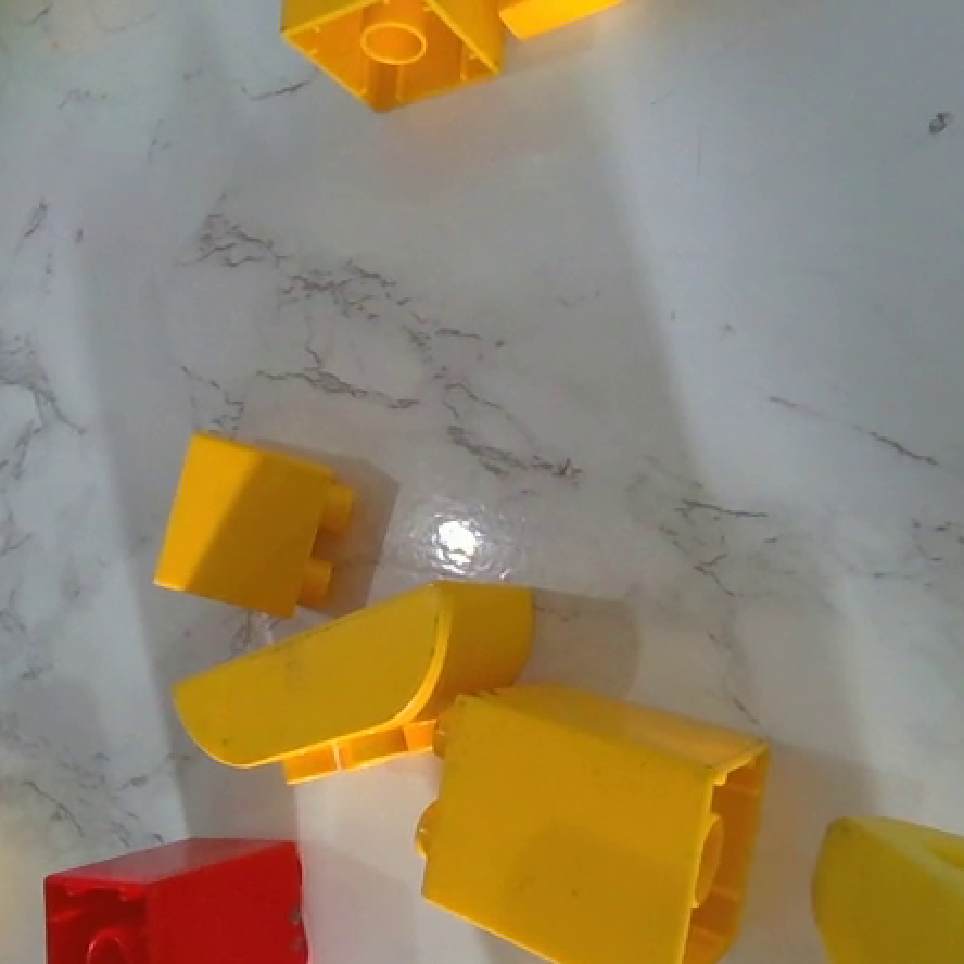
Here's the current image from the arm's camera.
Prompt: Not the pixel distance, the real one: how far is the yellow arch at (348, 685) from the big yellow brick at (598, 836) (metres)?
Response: 0.05m

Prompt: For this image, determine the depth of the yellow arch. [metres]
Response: 0.14m

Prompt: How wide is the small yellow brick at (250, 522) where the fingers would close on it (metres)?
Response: 0.04m

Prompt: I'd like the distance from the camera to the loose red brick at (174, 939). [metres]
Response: 0.15m

